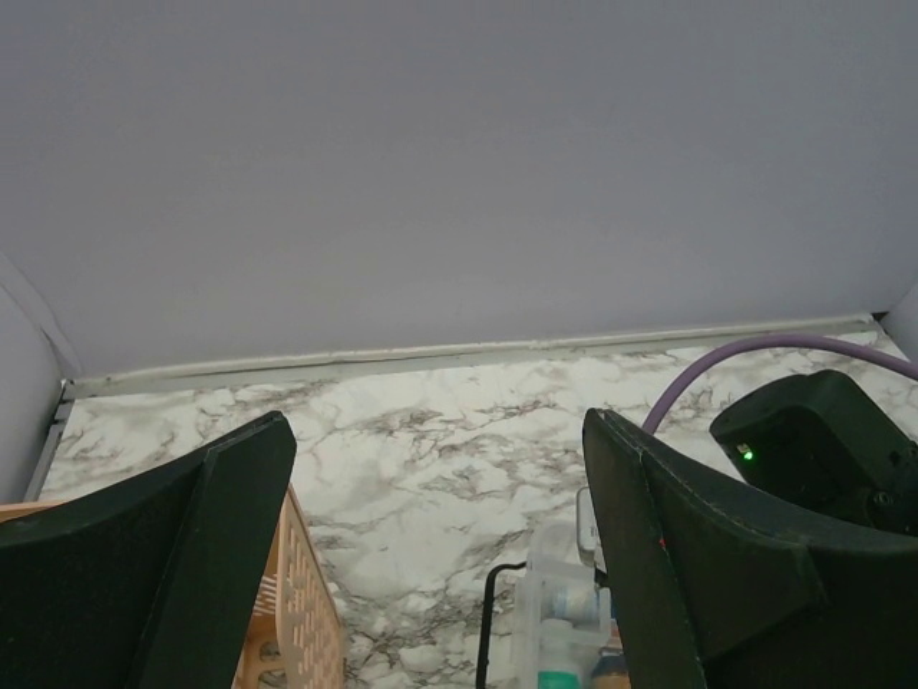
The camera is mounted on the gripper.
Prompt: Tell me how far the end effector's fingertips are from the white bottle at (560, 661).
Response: Around 408 millimetres.

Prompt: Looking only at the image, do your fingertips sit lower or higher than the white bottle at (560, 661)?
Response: Higher.

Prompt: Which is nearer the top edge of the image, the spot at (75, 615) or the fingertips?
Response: The fingertips.

